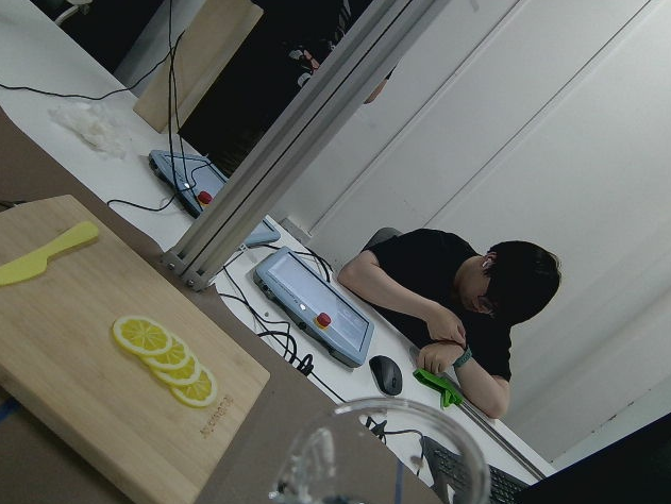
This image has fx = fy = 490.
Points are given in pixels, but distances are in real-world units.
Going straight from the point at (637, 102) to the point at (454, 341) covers 5 feet.
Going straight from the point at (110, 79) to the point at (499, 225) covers 6 feet.
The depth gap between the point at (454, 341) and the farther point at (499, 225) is 4 feet.
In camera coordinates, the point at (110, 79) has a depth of 4 feet.
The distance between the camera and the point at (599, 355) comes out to 7 feet.
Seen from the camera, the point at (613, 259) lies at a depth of 8 feet.
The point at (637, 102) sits 7 feet from the camera.
